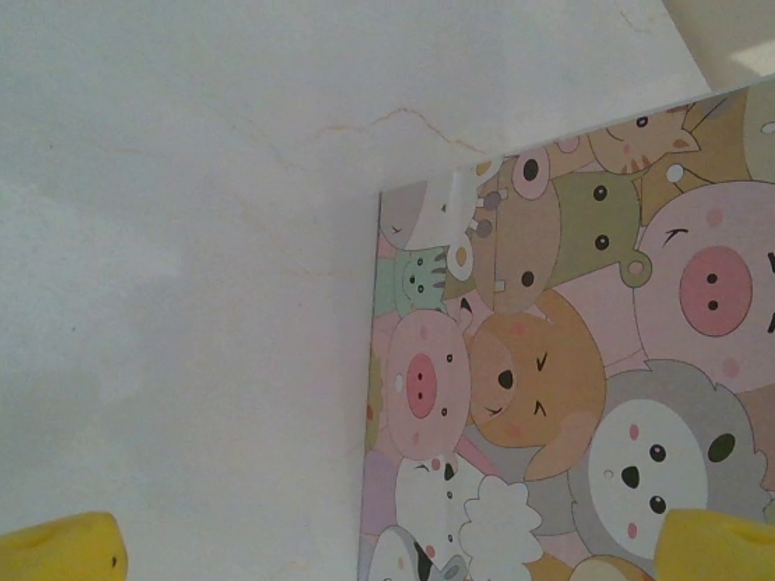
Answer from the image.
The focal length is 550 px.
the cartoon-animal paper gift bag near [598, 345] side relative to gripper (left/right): Right.
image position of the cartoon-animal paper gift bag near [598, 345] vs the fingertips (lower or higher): Higher.
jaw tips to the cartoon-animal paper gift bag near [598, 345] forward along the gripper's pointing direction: 3.9 inches.
